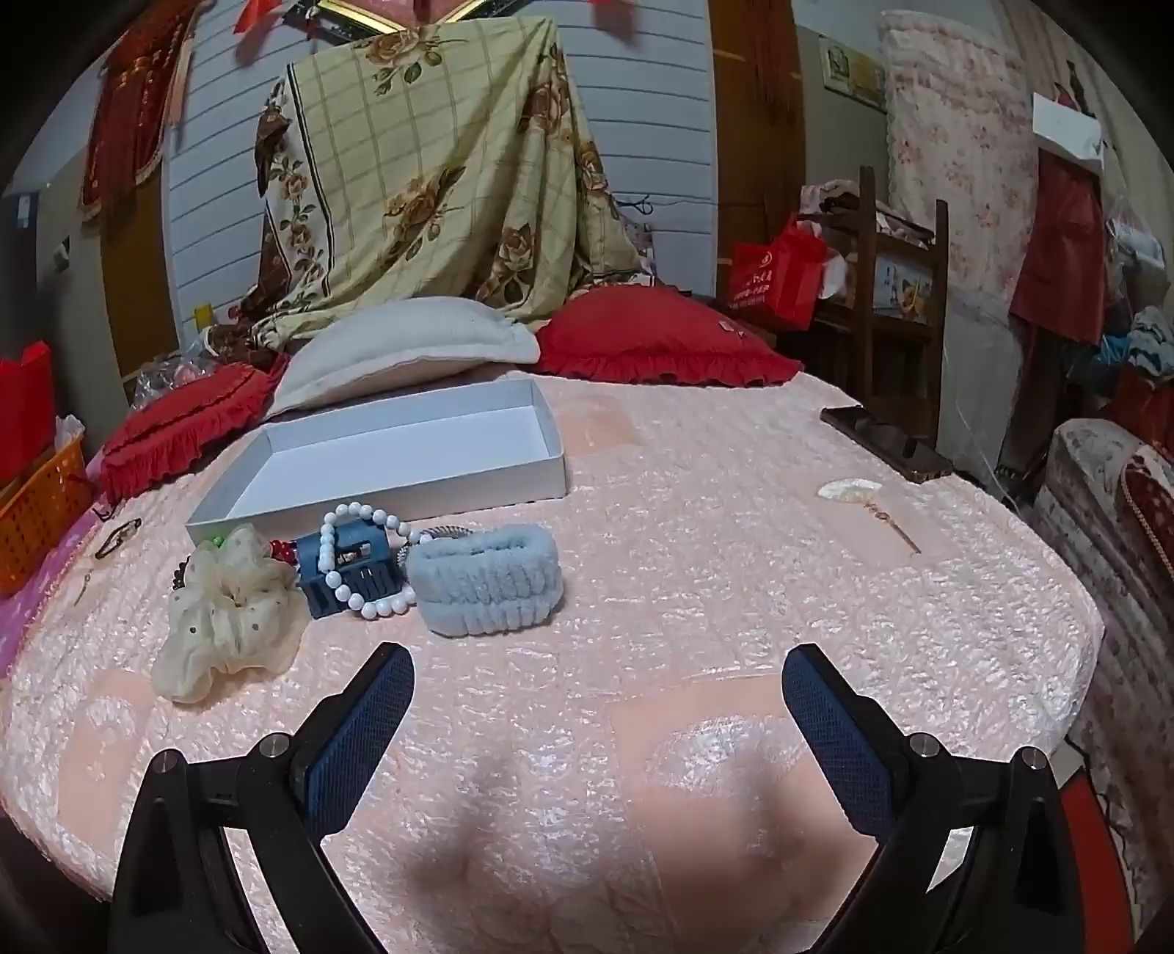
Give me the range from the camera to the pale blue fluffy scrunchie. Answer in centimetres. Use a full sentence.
The camera sees the pale blue fluffy scrunchie at a depth of 21.5 centimetres.
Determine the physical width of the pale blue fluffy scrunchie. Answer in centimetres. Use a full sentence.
To grasp the pale blue fluffy scrunchie, the gripper must open about 5.2 centimetres.
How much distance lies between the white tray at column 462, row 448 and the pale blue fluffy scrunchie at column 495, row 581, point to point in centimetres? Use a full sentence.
The segment joining the white tray at column 462, row 448 and the pale blue fluffy scrunchie at column 495, row 581 has a length of 23.2 centimetres.
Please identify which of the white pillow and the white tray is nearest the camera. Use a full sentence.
For the white pillow versus the white tray, closer to the camera is the white tray.
